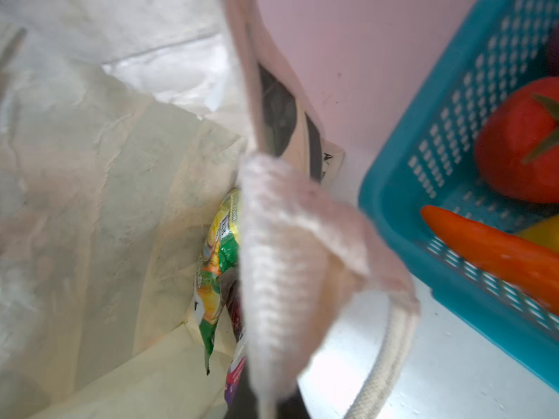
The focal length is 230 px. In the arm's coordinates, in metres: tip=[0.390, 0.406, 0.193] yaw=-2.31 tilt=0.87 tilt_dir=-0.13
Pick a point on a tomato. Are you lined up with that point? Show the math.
Tomato: at (529, 175)
Spot straight below the gripper: (361, 293)
Offset right in the image ≈ 0.116 m
Offset up in the image ≈ 0.077 m
Image right, in the arm's axes = (cos(yaw), sin(yaw)) = (cos(-2.31), sin(-2.31)) = (-0.674, -0.739)
Image up, in the arm's axes = (-sin(yaw), cos(yaw)) = (0.739, -0.674)
Move = offset right × image right + offset up × image up = 0.116 × (-0.674, -0.739) + 0.077 × (0.739, -0.674) = (-0.021, -0.138) m
Goal = tip + move = (0.390, 0.406) + (-0.021, -0.138) = (0.369, 0.268) m
Distance to move = √((-0.021)² + (-0.138)²) = 0.140 m
Lined up (within 0.02 m)? 0.140 ≥ 0.02, so no
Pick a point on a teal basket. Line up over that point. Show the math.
Teal basket: at (422, 172)
Spot straight below the gripper: (361, 293)
Offset right in the image ≈ 0.063 m
Offset up in the image ≈ 0.088 m
Image right, in the arm's axes = (cos(yaw), sin(yaw)) = (cos(-2.31), sin(-2.31)) = (-0.674, -0.739)
Image up, in the arm's axes = (-sin(yaw), cos(yaw)) = (0.739, -0.674)
Move = offset right × image right + offset up × image up = 0.063 × (-0.674, -0.739) + 0.088 × (0.739, -0.674) = (0.023, -0.106) m
Goal = tip + move = (0.390, 0.406) + (0.023, -0.106) = (0.413, 0.300) m
Distance to move = √(0.023² + (-0.106)²) = 0.108 m
Lined up before moving (within 0.02 m)? 0.108 ≥ 0.02, so no
